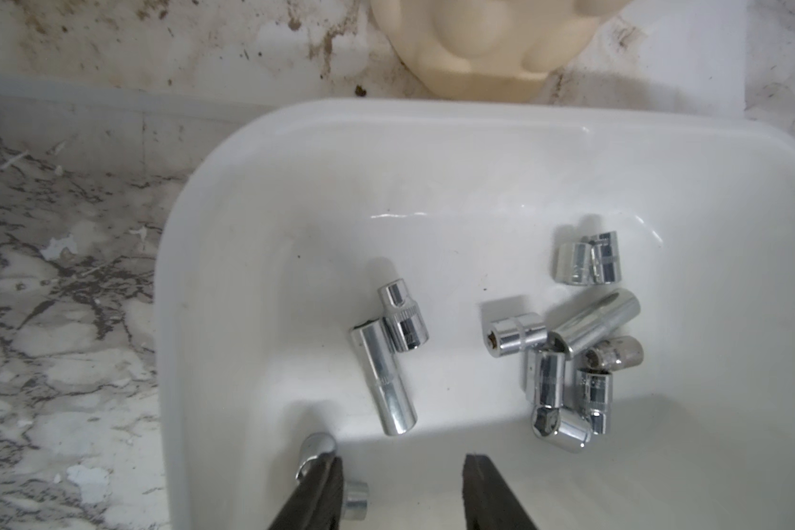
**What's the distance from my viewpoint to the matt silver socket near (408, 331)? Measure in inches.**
~5.6 inches

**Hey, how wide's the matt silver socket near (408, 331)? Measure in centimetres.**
~1.7 centimetres

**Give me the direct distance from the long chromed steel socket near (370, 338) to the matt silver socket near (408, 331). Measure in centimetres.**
~1.7 centimetres

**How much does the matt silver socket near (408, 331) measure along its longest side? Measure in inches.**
~1.2 inches

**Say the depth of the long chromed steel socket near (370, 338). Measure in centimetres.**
~14.2 centimetres

